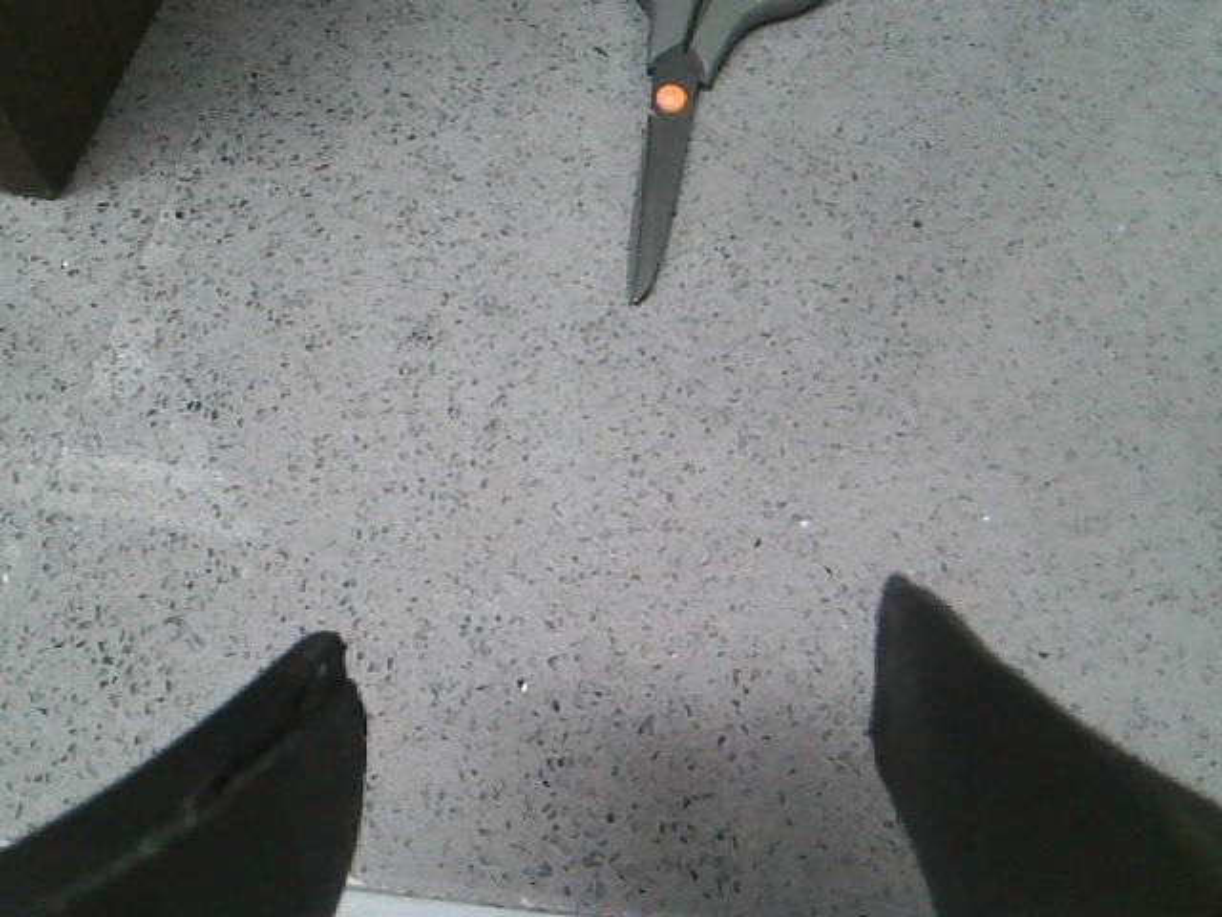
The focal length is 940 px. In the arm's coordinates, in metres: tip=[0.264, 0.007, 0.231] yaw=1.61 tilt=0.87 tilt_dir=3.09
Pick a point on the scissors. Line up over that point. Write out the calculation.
Scissors: at (694, 33)
Going straight down, the gripper lands at: (579, 823)
Gap right in the image ~ 0.041 m
Gap up in the image ~ 0.260 m
Image right, in the arm's axes = (cos(yaw), sin(yaw)) = (cos(1.61), sin(1.61)) = (-0.039, 0.999)
Image up, in the arm's axes = (-sin(yaw), cos(yaw)) = (-0.999, -0.039)
Move = gap right * image right + gap up * image up = 0.041 * (-0.039, 0.999) + 0.260 * (-0.999, -0.039) = (-0.261, 0.031) m
Goal = tip + move = (0.264, 0.007) + (-0.261, 0.031) = (0.003, 0.038) m
Length of the move = sqrt((-0.261)**2 + 0.031**2) = 0.263 m
Lined up to begin with (within 0.02 m)? 0.263 >= 0.02, so no
